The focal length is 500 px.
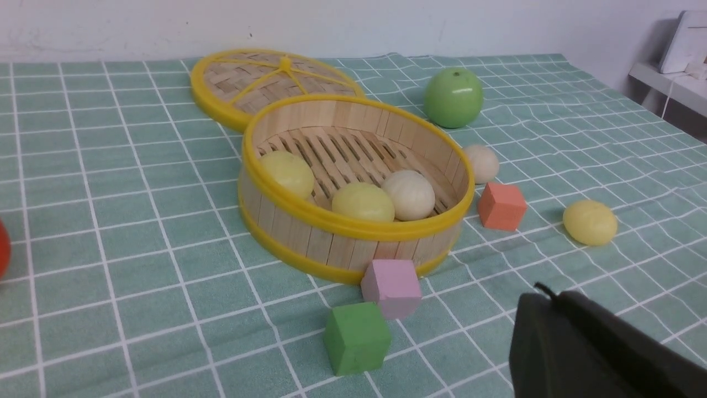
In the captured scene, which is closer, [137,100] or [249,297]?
[249,297]

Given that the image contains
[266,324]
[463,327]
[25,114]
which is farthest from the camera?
[25,114]

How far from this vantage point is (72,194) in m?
0.428

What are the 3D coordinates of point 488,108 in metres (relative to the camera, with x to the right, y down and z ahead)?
(0.203, -0.148, 0.767)

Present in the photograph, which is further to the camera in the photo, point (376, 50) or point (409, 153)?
point (376, 50)

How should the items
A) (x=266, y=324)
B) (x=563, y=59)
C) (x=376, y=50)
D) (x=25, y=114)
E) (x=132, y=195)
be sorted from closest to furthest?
(x=266, y=324) → (x=132, y=195) → (x=25, y=114) → (x=376, y=50) → (x=563, y=59)

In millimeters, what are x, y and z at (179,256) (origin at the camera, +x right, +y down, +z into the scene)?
(-141, 41, 399)

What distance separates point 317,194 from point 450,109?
0.906 ft

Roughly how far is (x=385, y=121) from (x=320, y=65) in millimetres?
191

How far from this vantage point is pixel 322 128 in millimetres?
552

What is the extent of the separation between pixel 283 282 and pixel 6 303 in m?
0.187

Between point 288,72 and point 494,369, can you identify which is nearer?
point 494,369

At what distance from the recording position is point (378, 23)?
0.798m

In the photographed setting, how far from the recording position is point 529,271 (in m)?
0.475

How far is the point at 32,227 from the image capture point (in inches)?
15.34

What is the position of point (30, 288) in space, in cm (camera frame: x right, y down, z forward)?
(-22.6, 5.8, 34.7)

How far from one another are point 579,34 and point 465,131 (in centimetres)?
54.7

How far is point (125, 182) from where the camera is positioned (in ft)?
1.488

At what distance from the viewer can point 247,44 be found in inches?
28.19

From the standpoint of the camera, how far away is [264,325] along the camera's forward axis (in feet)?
1.193

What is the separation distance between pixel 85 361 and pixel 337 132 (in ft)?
1.091

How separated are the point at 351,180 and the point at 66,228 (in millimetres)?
246

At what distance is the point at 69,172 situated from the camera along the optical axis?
0.448 meters
